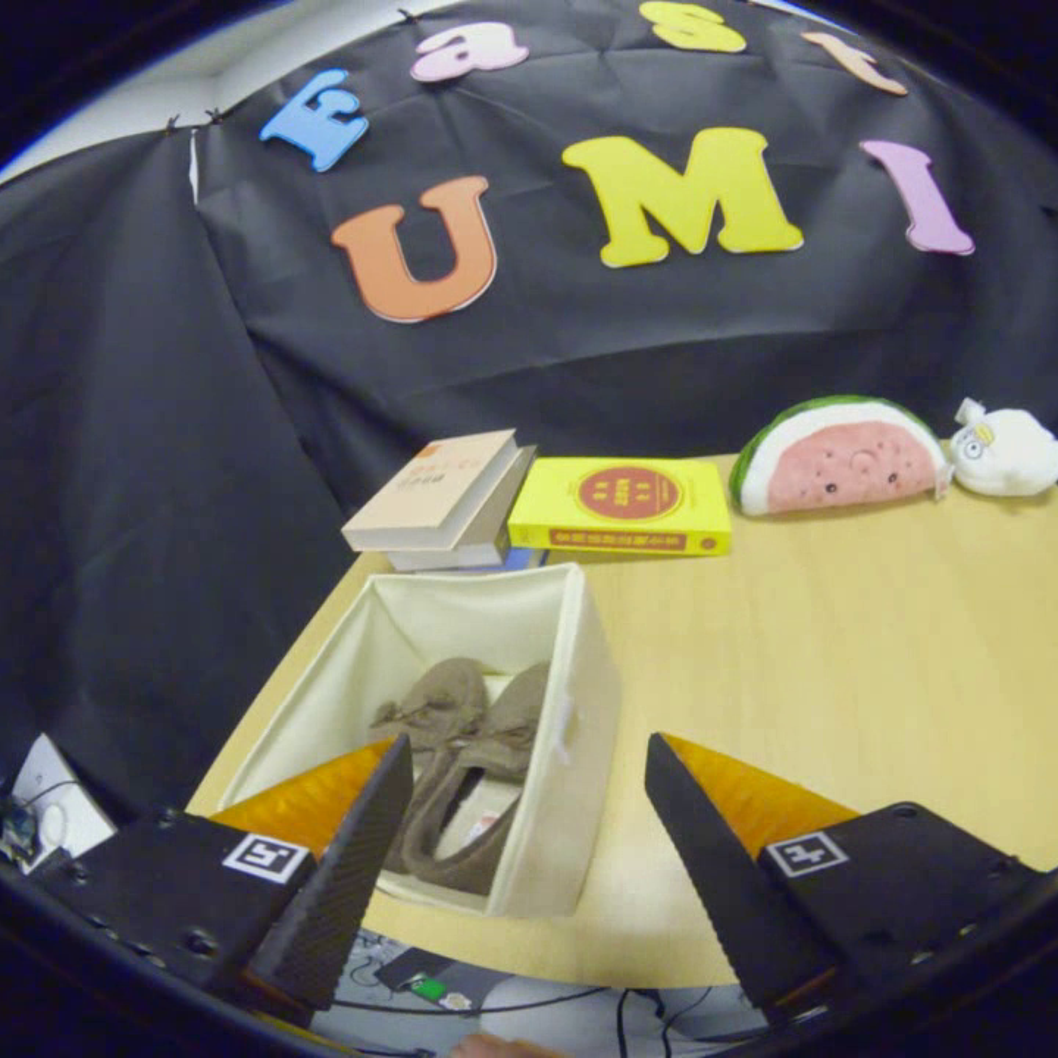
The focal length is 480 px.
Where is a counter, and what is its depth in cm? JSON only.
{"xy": [882, 661], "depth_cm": 34.3}
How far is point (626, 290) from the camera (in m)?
0.694
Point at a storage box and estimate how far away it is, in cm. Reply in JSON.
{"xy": [566, 735], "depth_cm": 24.0}
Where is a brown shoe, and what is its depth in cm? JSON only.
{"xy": [434, 713], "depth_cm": 36.2}
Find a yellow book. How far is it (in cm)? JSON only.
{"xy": [625, 507], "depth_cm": 57.1}
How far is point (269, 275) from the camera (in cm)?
75.1
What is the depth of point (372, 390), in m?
0.890
